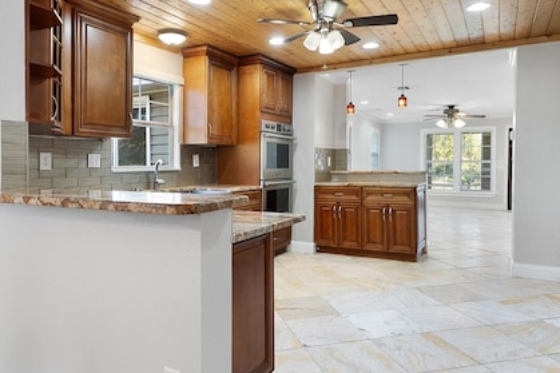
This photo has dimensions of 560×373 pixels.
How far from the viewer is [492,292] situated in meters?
4.01

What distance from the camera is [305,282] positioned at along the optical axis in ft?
13.9

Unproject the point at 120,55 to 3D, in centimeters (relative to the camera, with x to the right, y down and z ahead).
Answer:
(-134, -110, 349)

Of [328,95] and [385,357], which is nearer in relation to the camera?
[385,357]

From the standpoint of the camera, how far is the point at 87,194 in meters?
1.71

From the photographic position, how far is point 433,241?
6.57 meters

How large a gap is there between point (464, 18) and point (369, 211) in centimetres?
241

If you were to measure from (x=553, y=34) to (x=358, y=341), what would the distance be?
3.60 meters

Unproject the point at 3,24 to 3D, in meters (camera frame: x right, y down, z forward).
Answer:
(-1.31, -0.77, 1.95)

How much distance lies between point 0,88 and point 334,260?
4063 millimetres

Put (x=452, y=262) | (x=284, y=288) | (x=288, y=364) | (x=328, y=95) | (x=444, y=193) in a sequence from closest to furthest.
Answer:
(x=288, y=364) → (x=284, y=288) → (x=452, y=262) → (x=328, y=95) → (x=444, y=193)

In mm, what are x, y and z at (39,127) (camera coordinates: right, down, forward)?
(-1568, -384, 2705)

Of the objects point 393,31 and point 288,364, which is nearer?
point 288,364

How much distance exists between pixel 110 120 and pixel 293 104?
2.83 meters

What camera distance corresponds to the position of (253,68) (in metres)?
4.98

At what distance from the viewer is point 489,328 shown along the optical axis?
3130mm

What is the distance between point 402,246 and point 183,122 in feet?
9.64

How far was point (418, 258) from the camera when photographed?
5.25 meters

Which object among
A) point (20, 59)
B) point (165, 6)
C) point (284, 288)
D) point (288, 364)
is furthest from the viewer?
point (284, 288)

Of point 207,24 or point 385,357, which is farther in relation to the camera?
point 207,24

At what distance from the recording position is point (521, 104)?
444 centimetres

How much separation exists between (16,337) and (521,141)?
4.66 m

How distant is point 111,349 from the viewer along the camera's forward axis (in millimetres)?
1633
